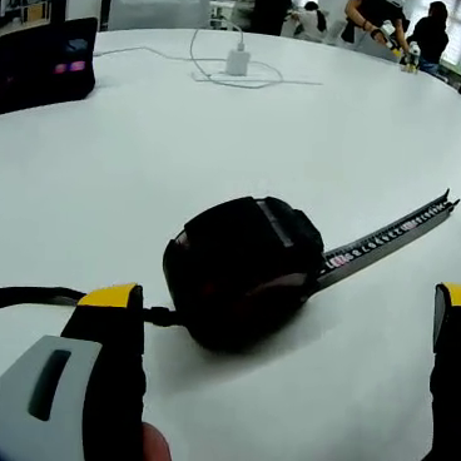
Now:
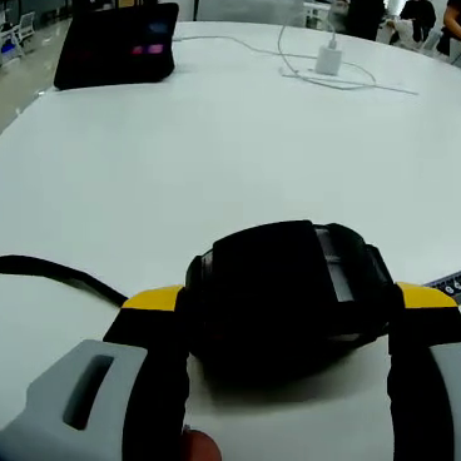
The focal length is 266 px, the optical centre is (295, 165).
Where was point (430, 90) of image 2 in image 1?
[335, 79]
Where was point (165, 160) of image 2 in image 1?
[106, 173]
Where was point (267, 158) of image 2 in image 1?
[194, 159]
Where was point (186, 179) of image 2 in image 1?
[128, 187]
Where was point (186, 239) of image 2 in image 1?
[141, 240]
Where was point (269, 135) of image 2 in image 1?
[193, 138]
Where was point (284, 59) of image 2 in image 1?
[197, 64]
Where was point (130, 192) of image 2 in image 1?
[81, 207]
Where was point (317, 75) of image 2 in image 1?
[228, 77]
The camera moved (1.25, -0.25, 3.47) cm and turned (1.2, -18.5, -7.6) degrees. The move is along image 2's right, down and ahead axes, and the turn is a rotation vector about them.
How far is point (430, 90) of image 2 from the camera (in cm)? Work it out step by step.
Same point in image 1: (335, 79)
Lens distortion: too large to triangulate
Depth ≈ 59.1 cm
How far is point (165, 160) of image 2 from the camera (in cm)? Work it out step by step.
Same point in image 1: (106, 173)
Lens distortion: too large to triangulate
Depth ≈ 23.2 cm
